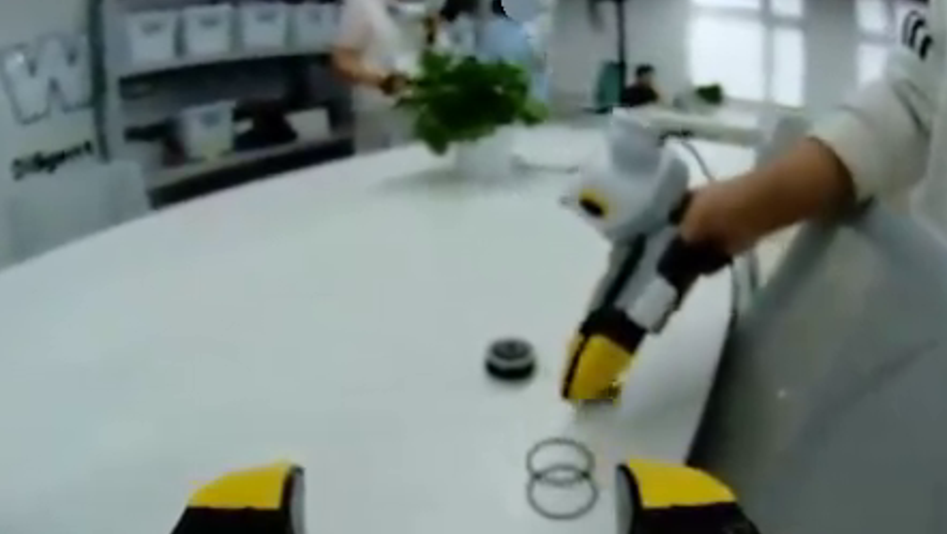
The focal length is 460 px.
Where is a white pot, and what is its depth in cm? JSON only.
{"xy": [480, 159], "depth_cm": 102.3}
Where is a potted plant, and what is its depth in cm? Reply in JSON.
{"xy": [463, 99], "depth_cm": 94.5}
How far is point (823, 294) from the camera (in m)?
0.275
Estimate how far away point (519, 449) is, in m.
0.292
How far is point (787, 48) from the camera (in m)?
3.589
